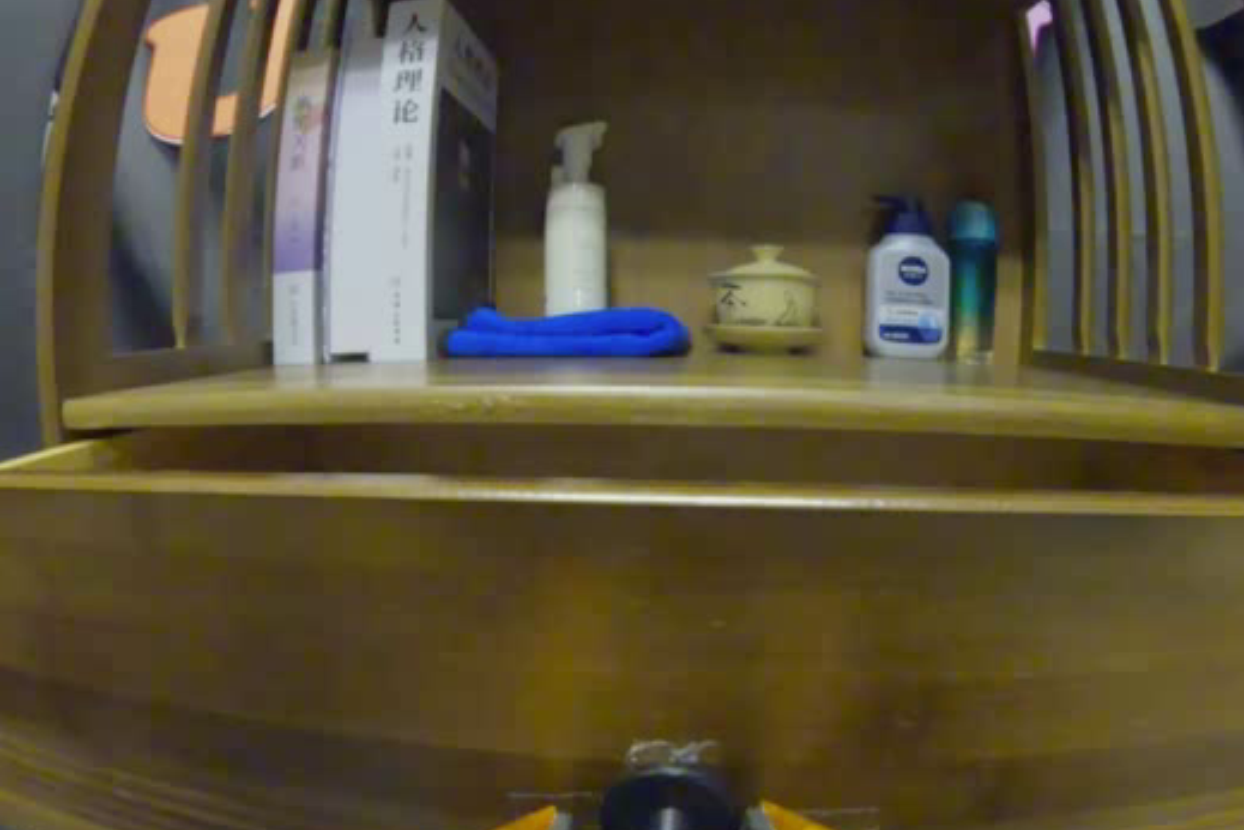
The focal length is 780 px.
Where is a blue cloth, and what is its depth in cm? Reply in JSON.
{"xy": [622, 327], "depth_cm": 44.3}
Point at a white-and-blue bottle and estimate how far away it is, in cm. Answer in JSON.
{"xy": [909, 262], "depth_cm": 52.9}
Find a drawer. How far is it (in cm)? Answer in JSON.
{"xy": [1113, 670], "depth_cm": 13.3}
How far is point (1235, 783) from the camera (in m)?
0.14
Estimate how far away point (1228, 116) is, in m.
0.69
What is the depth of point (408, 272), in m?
0.41
